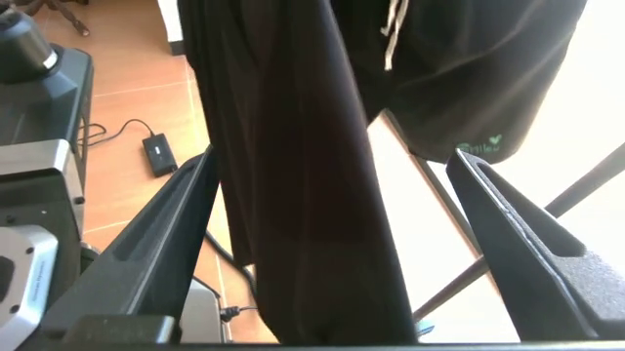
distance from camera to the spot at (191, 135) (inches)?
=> 59.2 inches
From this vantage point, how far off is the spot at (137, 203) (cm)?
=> 127.0 centimeters
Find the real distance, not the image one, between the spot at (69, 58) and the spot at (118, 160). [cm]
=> 102.2 centimeters
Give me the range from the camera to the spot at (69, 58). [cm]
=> 49.5 centimeters
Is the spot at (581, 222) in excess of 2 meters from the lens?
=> No
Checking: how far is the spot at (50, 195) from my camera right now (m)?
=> 0.382 meters
